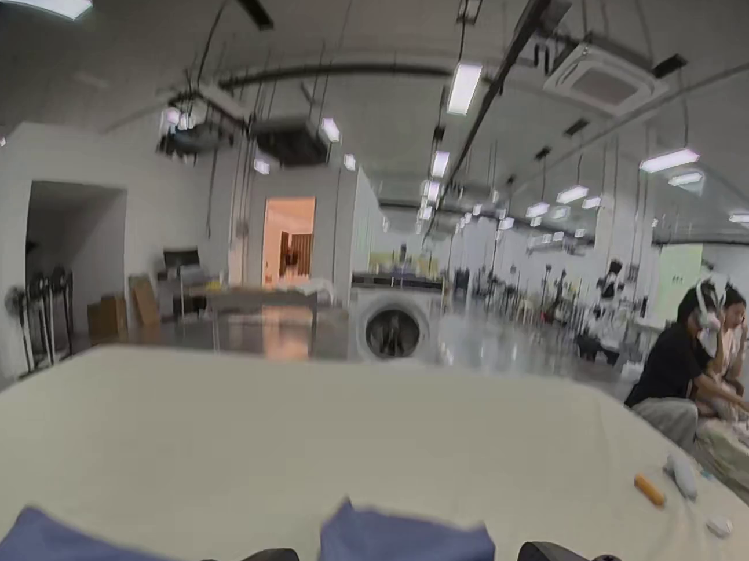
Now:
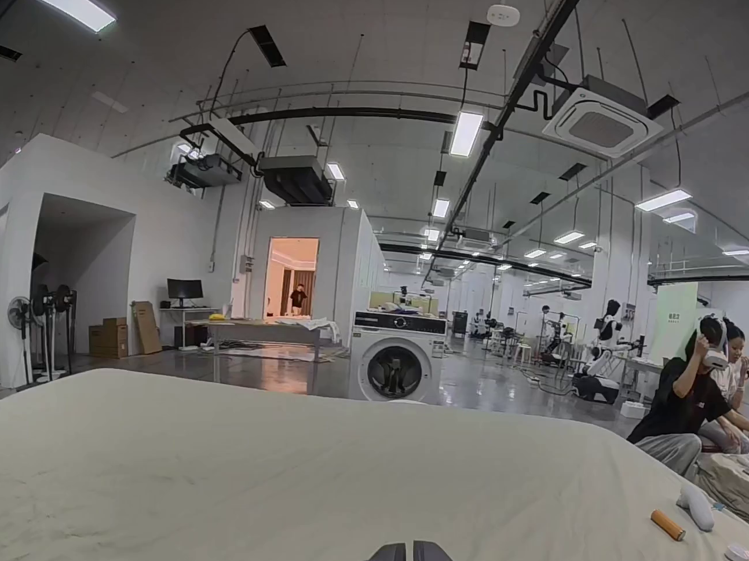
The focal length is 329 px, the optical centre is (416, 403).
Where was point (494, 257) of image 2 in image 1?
[496, 214]
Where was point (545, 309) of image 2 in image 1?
[547, 268]
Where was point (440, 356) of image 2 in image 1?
[439, 316]
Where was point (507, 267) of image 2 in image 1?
[509, 224]
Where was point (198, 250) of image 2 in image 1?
[192, 218]
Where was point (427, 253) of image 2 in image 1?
[427, 210]
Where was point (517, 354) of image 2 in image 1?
[518, 312]
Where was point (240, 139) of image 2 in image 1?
[230, 104]
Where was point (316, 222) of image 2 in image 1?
[312, 181]
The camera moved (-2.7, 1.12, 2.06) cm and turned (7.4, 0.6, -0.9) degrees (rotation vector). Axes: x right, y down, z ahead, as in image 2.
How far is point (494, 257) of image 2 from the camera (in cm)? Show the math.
Same point in image 1: (496, 214)
Lens distortion: too large to triangulate
Depth ≈ 768.0 cm
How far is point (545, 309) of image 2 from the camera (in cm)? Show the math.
Same point in image 1: (547, 268)
Lens distortion: too large to triangulate
Depth ≈ 741.7 cm
